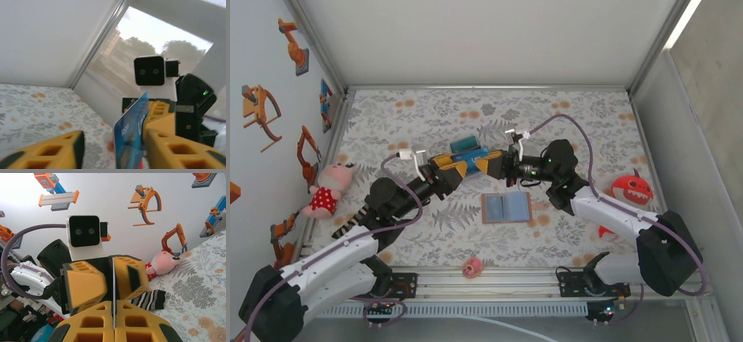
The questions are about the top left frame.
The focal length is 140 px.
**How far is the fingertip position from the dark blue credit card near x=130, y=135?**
12 mm

